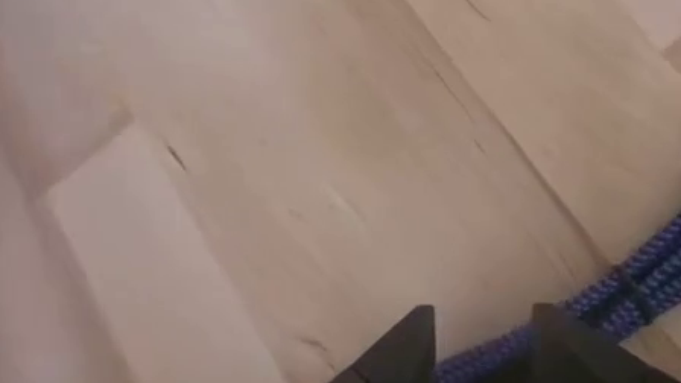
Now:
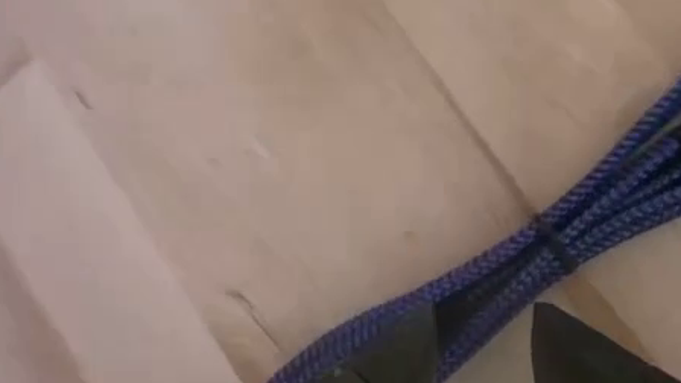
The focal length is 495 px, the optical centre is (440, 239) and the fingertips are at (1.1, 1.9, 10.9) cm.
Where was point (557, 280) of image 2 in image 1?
[635, 330]
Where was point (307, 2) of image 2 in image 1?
[386, 67]
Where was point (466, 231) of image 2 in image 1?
[542, 282]
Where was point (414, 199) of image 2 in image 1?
[489, 250]
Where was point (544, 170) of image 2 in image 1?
[616, 226]
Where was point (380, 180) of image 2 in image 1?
[455, 231]
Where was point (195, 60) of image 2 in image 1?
[281, 119]
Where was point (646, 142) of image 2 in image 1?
out of view
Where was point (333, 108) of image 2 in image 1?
[410, 164]
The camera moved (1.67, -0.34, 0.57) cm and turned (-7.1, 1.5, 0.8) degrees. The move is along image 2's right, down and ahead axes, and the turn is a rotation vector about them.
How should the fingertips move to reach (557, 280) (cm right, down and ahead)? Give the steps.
Match in image 1: (635, 330)
Lens distortion: small
Without the rotation = (635, 330) rotated by (7.1, -1.5, -0.8) degrees = (618, 265)
Shift in x = 618 - 557 = 61 px
Pixels from centre = 618 - 440 = 178 px
Depth = (focal length · move right - pixels from centre · move ahead) / shift = (495 · 1.67 - 178 · 0.57) / 61 = (826.65 - 101.46) / 61 = 725.19 / 61 = 11.9 cm
Right of the camera = (x - centre x) · depth / focal length = (557 - 440) · 11.9 / 495 = 2.8 cm
Down from the camera = (y - centre y) · depth / focal length = (280 - 239) · 11.9 / 495 = 1.0 cm
From the fingertips = (right, down, depth) - fingertips = (2.8, 1.0, 11.9) - (1.1, 1.9, 10.9) = (1.7, -0.9, 1.0) cm
If I closed now, would that point be between the fingertips? maybe
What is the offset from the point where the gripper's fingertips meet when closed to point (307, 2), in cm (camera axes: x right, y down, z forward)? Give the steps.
Match in image 1: (386, 67)
Lens distortion: small
Without the rotation = (386, 67) rotated by (7.1, -1.5, -0.8) degrees = (367, -5)
Shift in x = 367 - 307 = 60 px
Pixels from centre = 367 - 440 = -73 px
Depth = (focal length · move right - pixels from centre · move ahead) / shift = (495 · 1.67 - (-73) · 0.57) / 60 = (826.65 - (-41.61)) / 60 = 868.26 / 60 = 14.5 cm
Right of the camera = (x - centre x) · depth / focal length = (307 - 440) · 14.5 / 495 = -3.9 cm
Down from the camera = (y - centre y) · depth / focal length = (2 - 239) · 14.5 / 495 = -6.9 cm
From the fingertips = (right, down, depth) - fingertips = (-3.9, -6.9, 14.5) - (1.1, 1.9, 10.9) = (-5.0, -8.8, 3.6) cm
If I closed now, would that point be between the fingertips? no
